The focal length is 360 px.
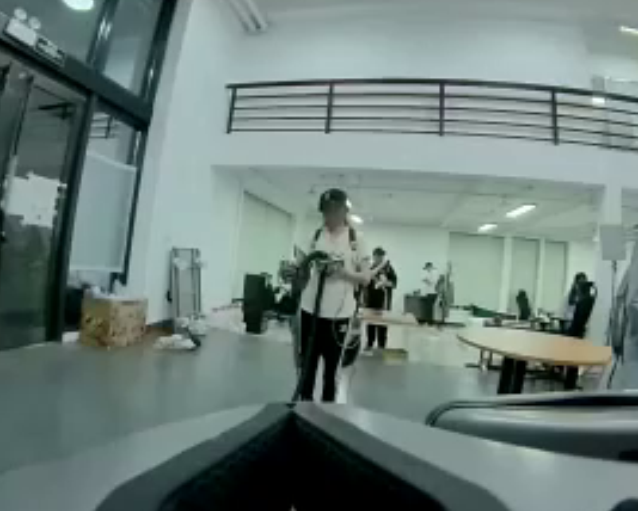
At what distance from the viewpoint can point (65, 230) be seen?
3.035 m

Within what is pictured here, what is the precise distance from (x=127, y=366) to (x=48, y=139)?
2235mm

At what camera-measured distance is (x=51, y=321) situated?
2981 mm

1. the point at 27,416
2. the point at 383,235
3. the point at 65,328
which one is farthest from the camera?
the point at 383,235

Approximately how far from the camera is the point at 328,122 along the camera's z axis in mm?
4725

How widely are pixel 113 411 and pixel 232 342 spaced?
2328 millimetres

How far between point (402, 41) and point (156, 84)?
11.176 ft

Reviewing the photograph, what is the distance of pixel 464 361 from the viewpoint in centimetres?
476.6

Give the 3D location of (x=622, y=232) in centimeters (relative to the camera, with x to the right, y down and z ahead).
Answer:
(336.9, -19.8, 340.8)

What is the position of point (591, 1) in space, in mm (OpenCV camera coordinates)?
(3912, -3451, 3744)

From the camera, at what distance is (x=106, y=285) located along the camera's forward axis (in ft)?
12.326

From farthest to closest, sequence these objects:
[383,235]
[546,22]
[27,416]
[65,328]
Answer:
[383,235] > [546,22] > [65,328] > [27,416]

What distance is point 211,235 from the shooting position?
5305mm

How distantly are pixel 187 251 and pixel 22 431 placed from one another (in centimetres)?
324.0

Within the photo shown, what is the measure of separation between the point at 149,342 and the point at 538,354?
3663mm

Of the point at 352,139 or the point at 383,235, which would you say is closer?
the point at 352,139

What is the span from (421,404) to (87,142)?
4.041 meters

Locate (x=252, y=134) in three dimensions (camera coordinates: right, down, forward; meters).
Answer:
(-0.957, -1.752, 4.968)

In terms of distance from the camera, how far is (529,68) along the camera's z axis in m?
4.171

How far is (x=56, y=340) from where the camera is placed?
9.911 feet

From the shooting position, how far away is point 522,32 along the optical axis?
4.181m

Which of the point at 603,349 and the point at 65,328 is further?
the point at 65,328
